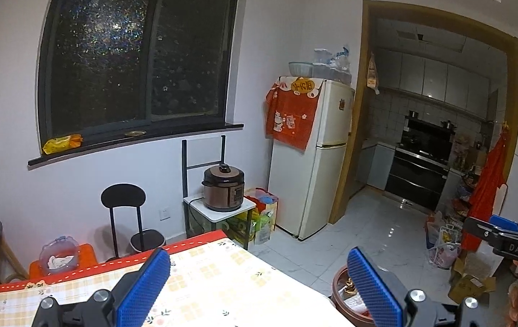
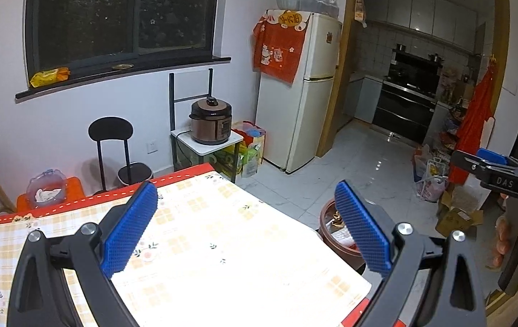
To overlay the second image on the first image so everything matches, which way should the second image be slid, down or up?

down

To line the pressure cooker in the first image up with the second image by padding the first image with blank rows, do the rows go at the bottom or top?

bottom

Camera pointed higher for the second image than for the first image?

no

